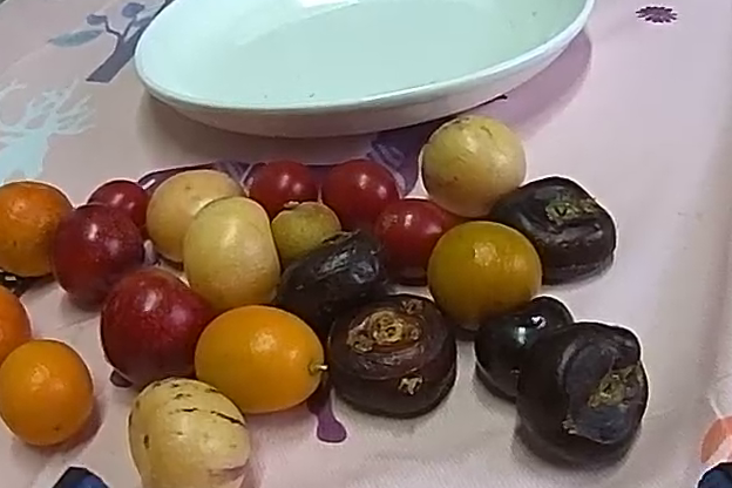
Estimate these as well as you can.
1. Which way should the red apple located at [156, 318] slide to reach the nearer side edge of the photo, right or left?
Left
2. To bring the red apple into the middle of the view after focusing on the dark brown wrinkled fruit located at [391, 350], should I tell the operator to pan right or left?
Left
